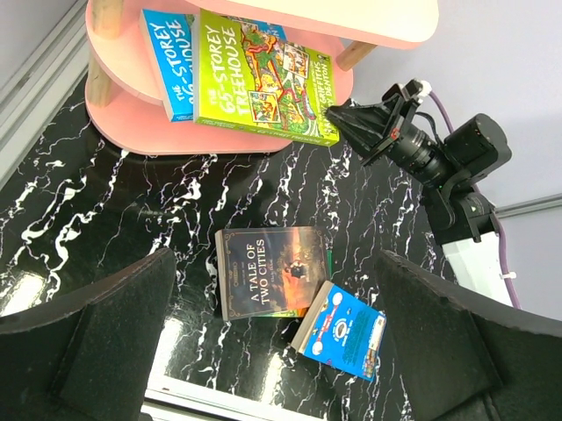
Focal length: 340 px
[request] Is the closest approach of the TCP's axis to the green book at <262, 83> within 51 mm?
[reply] Nope.
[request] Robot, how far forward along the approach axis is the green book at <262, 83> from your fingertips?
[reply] Approx. 314 mm.
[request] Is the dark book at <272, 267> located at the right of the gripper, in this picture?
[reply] Nope.
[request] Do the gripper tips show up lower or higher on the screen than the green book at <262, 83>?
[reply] Lower.
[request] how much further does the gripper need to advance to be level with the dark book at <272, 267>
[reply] Approx. 230 mm.
